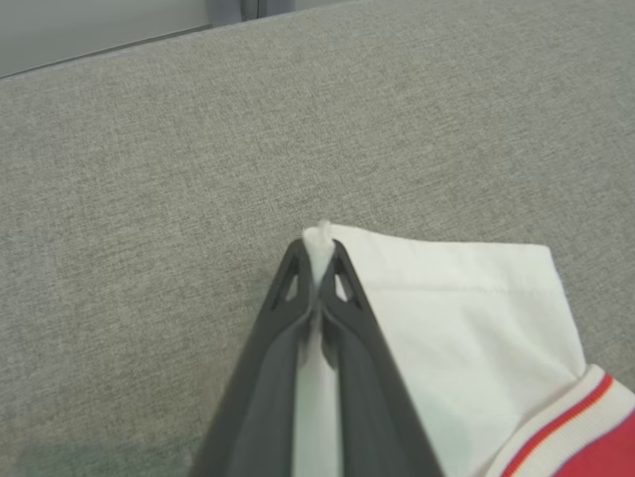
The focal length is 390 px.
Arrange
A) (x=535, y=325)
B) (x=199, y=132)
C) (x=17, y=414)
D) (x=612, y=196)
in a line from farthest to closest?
(x=612, y=196)
(x=199, y=132)
(x=535, y=325)
(x=17, y=414)

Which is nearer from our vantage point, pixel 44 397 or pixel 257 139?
pixel 44 397

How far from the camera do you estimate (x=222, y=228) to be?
147 mm

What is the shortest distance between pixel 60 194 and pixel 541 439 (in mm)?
193

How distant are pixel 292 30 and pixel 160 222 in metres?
0.12

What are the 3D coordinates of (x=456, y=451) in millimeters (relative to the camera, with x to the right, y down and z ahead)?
(46, 70, 129)

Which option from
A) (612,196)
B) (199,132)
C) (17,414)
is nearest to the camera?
(17,414)

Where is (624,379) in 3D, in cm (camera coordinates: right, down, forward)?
(12.3, 5.6, 15.6)

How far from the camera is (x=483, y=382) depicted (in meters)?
0.14

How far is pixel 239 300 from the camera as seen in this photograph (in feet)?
0.46

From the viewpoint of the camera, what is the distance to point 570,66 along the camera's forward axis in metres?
0.21

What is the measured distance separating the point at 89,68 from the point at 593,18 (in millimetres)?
285

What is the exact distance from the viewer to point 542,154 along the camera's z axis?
0.596ft

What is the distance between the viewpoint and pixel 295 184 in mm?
158

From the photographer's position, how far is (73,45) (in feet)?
1.43

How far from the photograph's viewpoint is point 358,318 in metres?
0.08

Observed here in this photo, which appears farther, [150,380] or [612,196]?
[612,196]

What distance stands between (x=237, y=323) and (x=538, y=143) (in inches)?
6.29

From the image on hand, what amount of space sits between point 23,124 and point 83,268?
0.07 metres

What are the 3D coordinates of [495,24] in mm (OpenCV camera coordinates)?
(102, -122, 218)

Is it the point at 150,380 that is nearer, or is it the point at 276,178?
the point at 150,380

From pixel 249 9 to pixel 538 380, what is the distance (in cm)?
50.7

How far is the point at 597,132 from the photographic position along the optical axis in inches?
7.59
